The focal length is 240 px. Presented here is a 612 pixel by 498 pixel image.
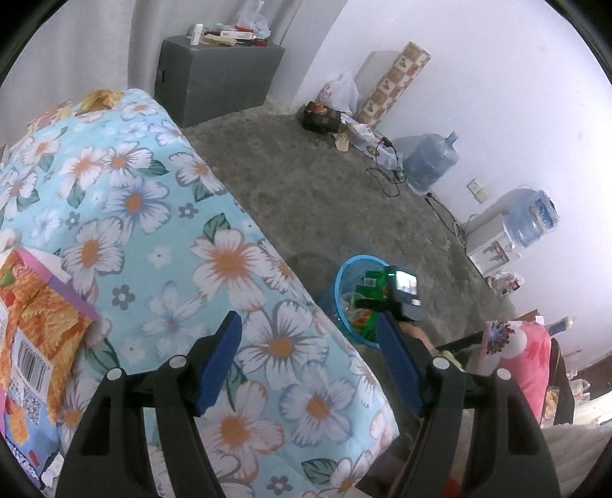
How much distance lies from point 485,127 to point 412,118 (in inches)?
19.99

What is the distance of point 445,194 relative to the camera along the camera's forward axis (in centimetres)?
143.6

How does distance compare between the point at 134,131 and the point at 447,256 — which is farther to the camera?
the point at 447,256

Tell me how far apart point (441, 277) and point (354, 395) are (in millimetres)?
1152

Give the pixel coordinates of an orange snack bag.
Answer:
[34,325]

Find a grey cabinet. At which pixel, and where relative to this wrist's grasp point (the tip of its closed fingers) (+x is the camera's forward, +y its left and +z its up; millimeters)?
[214,77], offset (607, 392, 808)

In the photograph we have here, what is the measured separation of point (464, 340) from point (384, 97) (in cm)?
137.7

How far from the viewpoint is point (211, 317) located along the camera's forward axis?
0.492 feet

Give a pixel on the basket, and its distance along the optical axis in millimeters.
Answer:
(342, 274), 565 millimeters

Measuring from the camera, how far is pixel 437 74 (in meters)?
0.956

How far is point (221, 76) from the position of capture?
761 millimetres

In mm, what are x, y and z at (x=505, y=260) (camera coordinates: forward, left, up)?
(1163, -1338, -14)

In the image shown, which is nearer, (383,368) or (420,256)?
(383,368)

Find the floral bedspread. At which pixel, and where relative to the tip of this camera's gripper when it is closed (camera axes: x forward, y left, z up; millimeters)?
[153,192], offset (40, 134, 92)

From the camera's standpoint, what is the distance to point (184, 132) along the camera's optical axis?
0.848 m

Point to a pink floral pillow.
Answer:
[517, 357]

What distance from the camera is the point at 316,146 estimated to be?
45.39 inches

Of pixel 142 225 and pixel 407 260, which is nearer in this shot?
pixel 142 225

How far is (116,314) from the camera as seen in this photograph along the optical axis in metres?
0.119

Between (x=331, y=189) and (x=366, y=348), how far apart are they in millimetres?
685

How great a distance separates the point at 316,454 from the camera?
12.8cm

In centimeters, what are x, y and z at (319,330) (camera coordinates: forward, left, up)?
(18.3, -1.1, -5.8)

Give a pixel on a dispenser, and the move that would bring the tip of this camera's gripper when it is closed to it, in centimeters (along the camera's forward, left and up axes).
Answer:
(493, 245), offset (104.9, -122.8, 11.5)
